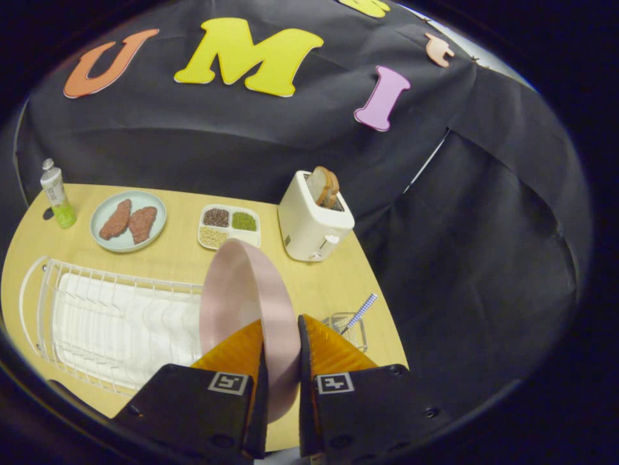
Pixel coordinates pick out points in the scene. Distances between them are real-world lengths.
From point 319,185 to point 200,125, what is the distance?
38.8 cm

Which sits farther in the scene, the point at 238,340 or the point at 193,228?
the point at 193,228

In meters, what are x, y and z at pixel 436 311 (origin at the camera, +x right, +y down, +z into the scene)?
(0.539, 0.363, 0.679)

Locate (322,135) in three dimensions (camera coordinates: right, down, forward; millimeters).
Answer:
(51, -359, 608)

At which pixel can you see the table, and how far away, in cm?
(173, 258), 37.3 cm

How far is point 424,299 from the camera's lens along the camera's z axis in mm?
752

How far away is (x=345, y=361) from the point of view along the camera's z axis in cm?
8.2

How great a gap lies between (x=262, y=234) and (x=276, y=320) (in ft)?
1.56

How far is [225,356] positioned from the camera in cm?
8.3

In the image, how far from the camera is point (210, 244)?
444mm

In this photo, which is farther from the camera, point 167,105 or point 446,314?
point 446,314

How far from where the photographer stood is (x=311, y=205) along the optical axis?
0.45 m

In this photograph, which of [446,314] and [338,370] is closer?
[338,370]

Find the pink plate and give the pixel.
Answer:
(246, 303)

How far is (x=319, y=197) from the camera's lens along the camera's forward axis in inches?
18.99

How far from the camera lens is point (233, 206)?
23.12 inches

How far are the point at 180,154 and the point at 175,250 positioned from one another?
341mm

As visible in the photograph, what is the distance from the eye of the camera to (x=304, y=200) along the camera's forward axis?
18.42 inches

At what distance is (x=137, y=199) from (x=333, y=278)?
606 mm
